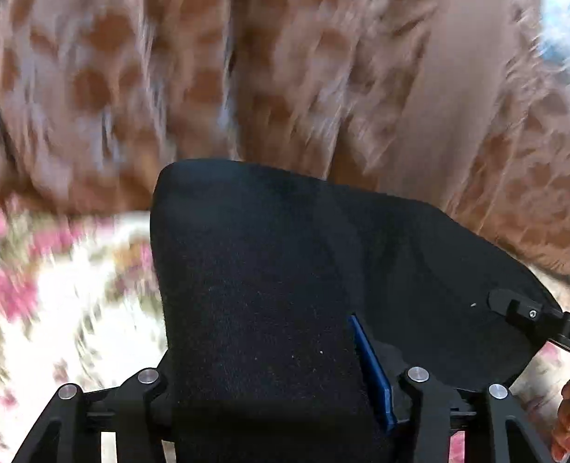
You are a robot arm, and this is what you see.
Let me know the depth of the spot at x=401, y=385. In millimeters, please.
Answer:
Roughly 71 millimeters.
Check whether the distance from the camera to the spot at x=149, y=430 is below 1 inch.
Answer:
no
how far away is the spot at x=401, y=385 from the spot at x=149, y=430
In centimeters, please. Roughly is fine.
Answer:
Just about 7 centimeters.
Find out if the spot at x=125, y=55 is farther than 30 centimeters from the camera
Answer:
no
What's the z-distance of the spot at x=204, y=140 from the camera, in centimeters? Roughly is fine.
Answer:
Roughly 25 centimeters.
